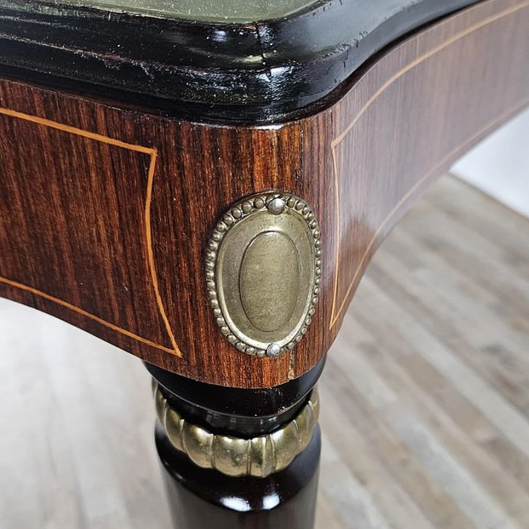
Is the fluted brass ring located at (239, 449) in front of the brass medallion located at (265, 272), as seen from the camera? no
Depth estimate for the beaded brass border located at (212, 255), please. Use inches. 20.6
Guess how far point (245, 319) is from the lens. Use inches. 21.1
